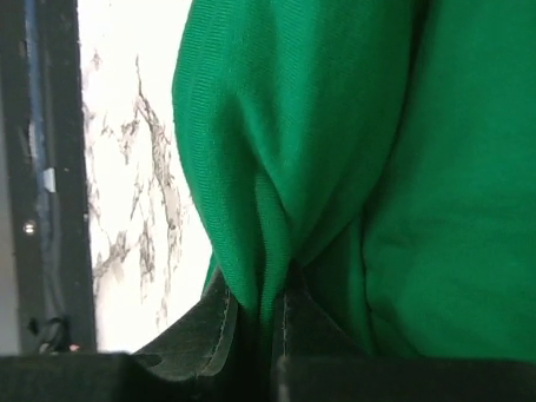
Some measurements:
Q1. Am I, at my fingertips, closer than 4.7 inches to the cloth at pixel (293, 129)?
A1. Yes.

